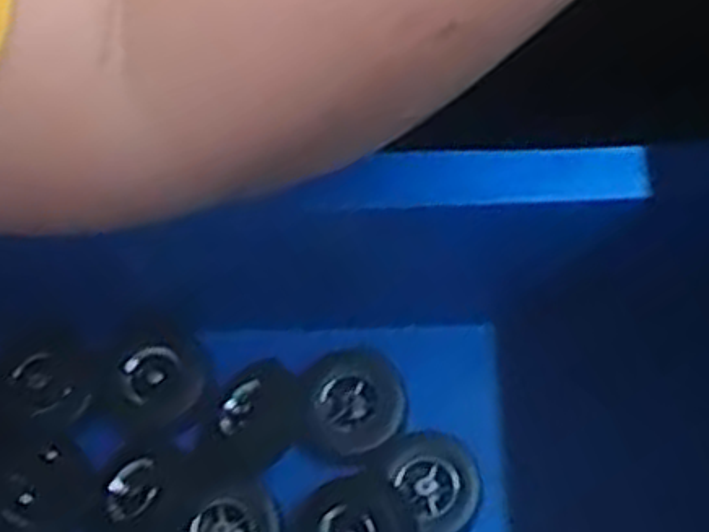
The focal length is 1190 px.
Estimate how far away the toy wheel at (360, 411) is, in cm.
40.5
